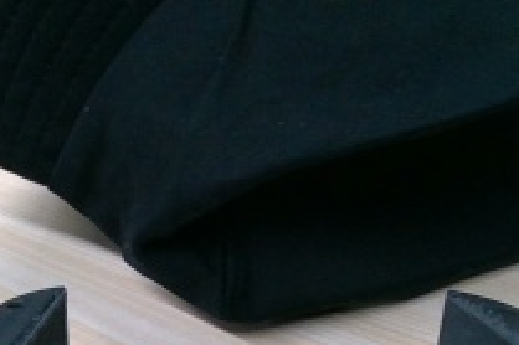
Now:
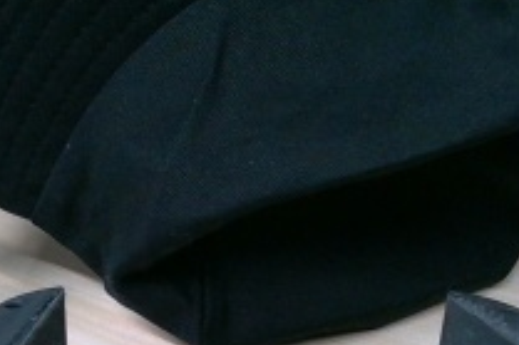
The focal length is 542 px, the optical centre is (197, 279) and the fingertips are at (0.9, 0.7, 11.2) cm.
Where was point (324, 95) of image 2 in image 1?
[358, 53]
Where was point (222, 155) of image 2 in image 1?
[249, 115]
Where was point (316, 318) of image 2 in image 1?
[341, 289]
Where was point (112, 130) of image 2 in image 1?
[133, 90]
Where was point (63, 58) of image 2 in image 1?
[85, 12]
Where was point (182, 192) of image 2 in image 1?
[207, 155]
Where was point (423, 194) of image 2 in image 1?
[456, 163]
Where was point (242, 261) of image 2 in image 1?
[266, 229]
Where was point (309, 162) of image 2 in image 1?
[341, 123]
